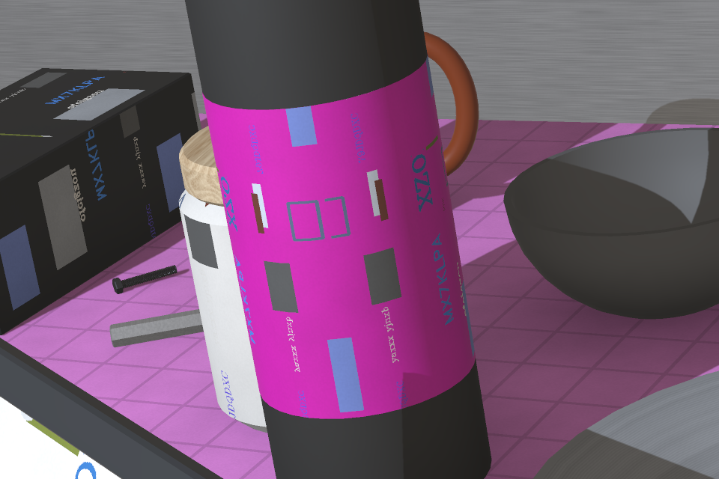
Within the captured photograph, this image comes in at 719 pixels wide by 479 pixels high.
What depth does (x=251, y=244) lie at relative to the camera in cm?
85.8

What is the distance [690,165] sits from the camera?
1.061 metres

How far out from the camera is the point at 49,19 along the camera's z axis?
5.161 feet

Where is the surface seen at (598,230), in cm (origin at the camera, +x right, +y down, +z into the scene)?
(9.8, -0.4, 105.8)

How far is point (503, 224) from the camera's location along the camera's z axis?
1.129 meters

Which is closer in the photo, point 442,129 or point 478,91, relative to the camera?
point 442,129

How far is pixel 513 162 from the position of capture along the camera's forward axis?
1204 mm

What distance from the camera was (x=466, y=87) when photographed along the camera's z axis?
111.6cm

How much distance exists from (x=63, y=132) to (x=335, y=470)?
0.319m

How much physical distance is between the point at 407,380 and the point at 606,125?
395 millimetres

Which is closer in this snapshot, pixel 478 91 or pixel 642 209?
pixel 642 209

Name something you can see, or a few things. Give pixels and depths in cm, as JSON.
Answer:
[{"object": "bolt", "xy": [141, 278], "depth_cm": 112.7}]

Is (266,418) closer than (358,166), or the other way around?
(358,166)

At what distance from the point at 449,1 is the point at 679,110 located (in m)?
0.144

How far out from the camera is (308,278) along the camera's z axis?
0.850 m

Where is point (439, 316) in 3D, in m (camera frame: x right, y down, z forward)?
(0.027, 0.026, 0.866)

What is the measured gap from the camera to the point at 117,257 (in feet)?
3.815

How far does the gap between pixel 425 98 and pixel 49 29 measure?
29.87 inches
